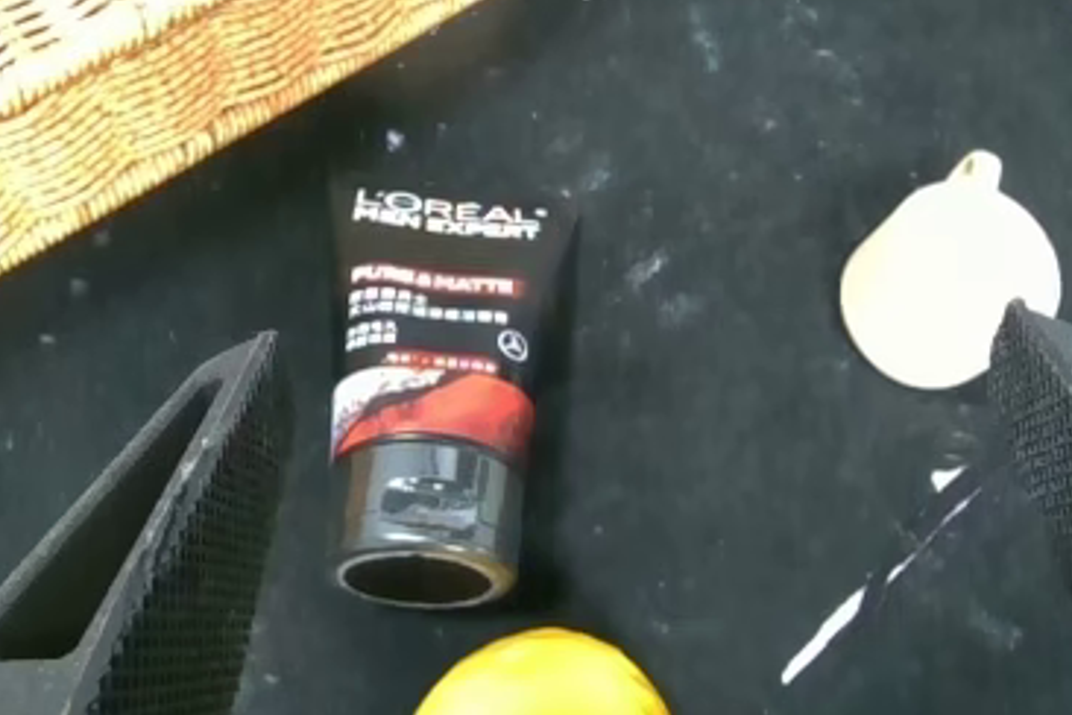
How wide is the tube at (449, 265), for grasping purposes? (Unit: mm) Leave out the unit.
50
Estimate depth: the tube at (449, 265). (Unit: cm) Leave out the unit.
26.9
